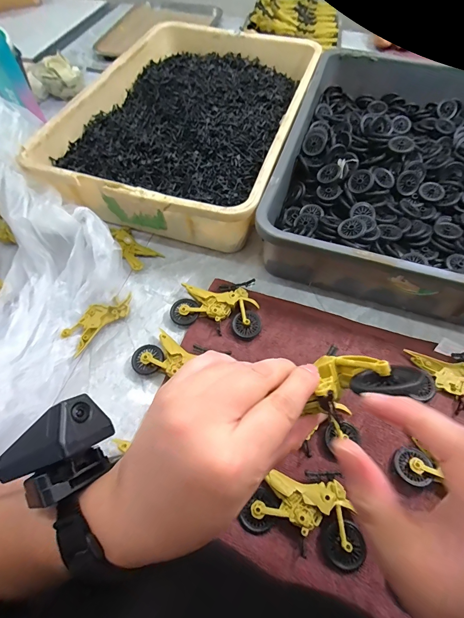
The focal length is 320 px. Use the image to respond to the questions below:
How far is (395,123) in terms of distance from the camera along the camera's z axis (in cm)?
61.6

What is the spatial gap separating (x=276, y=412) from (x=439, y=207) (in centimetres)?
50.4

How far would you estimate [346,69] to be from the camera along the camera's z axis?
0.629 m

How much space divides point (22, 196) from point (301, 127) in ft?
1.357

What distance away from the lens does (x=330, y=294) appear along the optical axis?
0.444m

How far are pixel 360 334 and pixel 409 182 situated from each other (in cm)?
27.6

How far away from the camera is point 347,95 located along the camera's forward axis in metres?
0.655

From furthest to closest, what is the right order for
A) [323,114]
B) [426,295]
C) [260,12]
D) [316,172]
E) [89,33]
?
[89,33], [260,12], [323,114], [316,172], [426,295]

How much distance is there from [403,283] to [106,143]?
0.491 meters

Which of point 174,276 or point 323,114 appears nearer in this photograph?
point 174,276

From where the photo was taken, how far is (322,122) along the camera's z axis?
57.2 cm

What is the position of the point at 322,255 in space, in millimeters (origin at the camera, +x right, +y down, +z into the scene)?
(110, -65, 384)

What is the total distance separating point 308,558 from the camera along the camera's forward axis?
0.293 meters

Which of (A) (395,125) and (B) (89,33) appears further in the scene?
(B) (89,33)

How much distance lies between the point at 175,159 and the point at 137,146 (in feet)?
0.207

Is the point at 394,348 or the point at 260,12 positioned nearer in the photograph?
the point at 394,348

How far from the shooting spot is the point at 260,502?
303mm

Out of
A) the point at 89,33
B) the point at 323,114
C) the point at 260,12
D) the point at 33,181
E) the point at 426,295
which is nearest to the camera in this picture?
the point at 426,295

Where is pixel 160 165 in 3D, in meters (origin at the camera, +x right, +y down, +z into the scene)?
(-0.118, -0.236, 0.519)

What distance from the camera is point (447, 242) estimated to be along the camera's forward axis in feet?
1.523

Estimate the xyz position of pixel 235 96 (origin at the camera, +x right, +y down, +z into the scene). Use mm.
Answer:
(6, -391, 582)

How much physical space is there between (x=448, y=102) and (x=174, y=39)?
1.867 ft

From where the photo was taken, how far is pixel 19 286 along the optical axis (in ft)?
1.426
